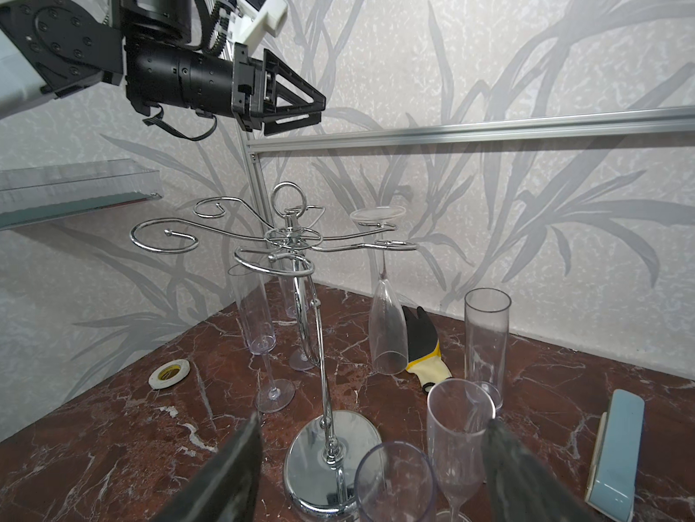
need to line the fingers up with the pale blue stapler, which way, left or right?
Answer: Right
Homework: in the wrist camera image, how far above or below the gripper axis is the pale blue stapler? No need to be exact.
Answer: Down 27cm
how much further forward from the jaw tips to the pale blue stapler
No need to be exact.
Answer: 12cm
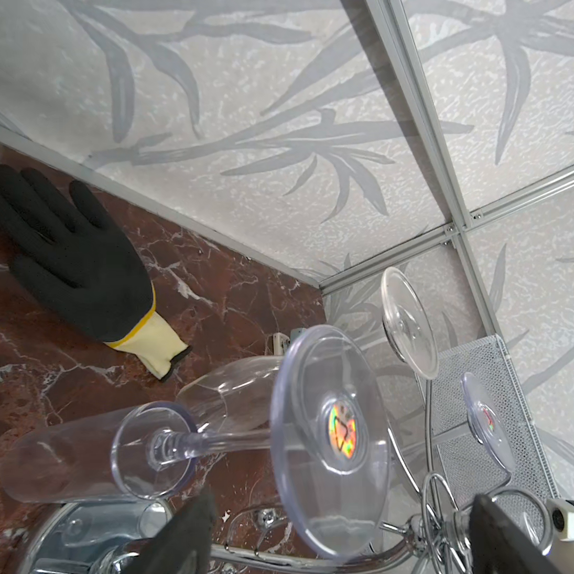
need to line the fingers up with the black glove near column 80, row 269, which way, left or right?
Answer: Left
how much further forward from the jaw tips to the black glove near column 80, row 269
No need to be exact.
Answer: 28cm
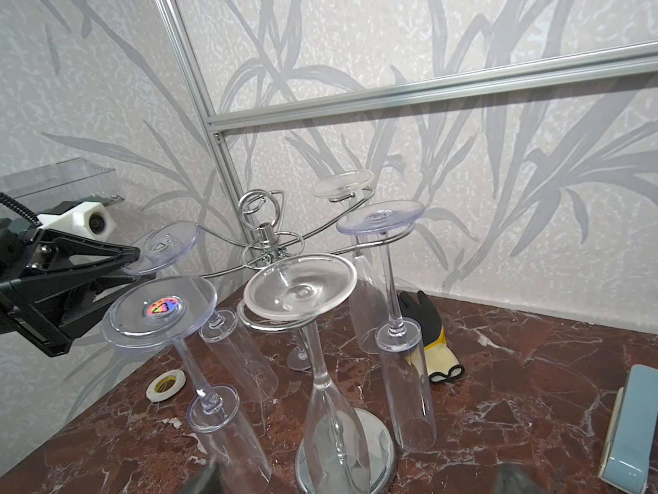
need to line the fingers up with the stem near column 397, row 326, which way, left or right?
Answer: Right
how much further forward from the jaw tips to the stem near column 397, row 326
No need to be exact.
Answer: 20cm
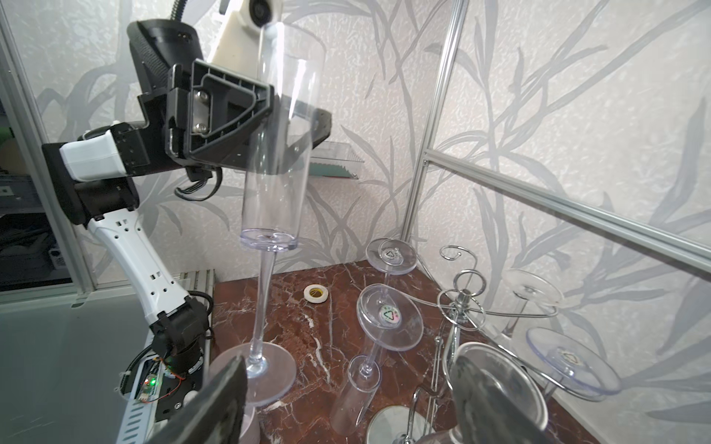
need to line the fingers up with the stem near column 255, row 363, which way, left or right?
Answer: Left
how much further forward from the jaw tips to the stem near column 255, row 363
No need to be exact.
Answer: 8cm
